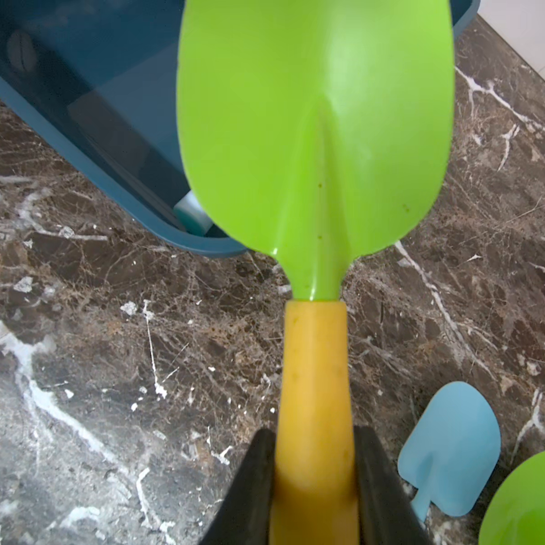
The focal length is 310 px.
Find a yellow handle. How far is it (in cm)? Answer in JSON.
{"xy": [315, 515], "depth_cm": 6.7}
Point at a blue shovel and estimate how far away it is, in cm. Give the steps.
Pixel: (448, 457)
Edges: (411, 433), (488, 478)
Apparent span = √((488 - 411)² + (478 - 433)²) = 89 px
Actual span ≈ 7.2 cm
Depth = focal length × actual span / apparent span = 310 × 7.2 / 89 = 25.1 cm
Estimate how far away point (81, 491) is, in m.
0.18
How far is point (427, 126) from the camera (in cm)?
8.2
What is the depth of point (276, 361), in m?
0.23
